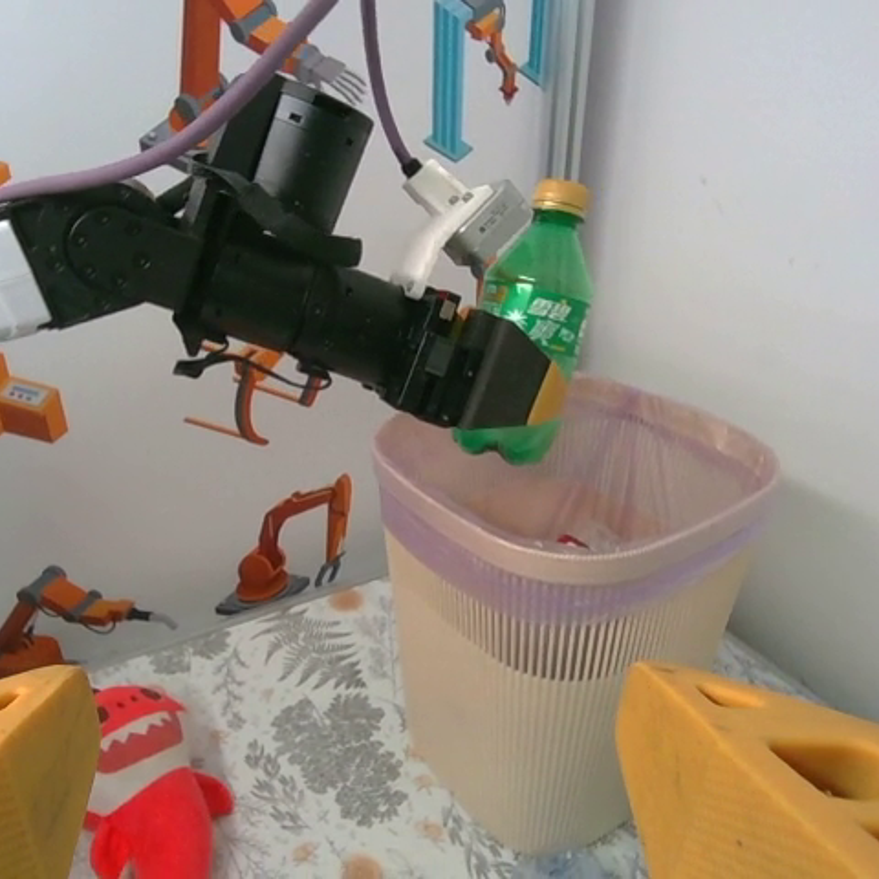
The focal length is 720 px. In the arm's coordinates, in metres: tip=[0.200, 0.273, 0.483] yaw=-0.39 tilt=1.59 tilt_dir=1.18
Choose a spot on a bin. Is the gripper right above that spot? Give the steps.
Bin: at (572, 605)
Where the gripper would land: below the picture
Gap right in the picture ≈ 0.121 m
Gap up in the picture ≈ 0.268 m
Picture right, in the arm's axes = (cos(yaw), sin(yaw)) = (cos(-0.39), sin(-0.39)) = (0.925, -0.380)
Picture up, in the arm's axes = (-sin(yaw), cos(yaw)) = (0.380, 0.925)
Move = gap right × picture right + gap up × picture up = 0.121 × (0.925, -0.380) + 0.268 × (0.380, 0.925) = (0.214, 0.202) m
New position = tip + move = (0.200, 0.273) + (0.214, 0.202) = (0.414, 0.475) m
Length of the move = √(0.214² + 0.202²) = 0.294 m
Lined up (within 0.02 m)? 0.294 ≥ 0.02, so no
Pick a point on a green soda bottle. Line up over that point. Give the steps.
Green soda bottle: at (544, 293)
Where the gripper would land: below the picture
Gap right in the picture ≈ 0.101 m
Gap up in the picture ≈ 0.316 m
Picture right, in the arm's axes = (cos(yaw), sin(yaw)) = (cos(-0.39), sin(-0.39)) = (0.925, -0.380)
Picture up, in the arm's axes = (-sin(yaw), cos(yaw)) = (0.380, 0.925)
Move = gap right × picture right + gap up × picture up = 0.101 × (0.925, -0.380) + 0.316 × (0.380, 0.925) = (0.214, 0.254) m
New position = tip + move = (0.200, 0.273) + (0.214, 0.254) = (0.414, 0.527) m
Length of the move = √(0.214² + 0.254²) = 0.332 m
Lined up before moving (within 0.02 m)? 0.332 ≥ 0.02, so no
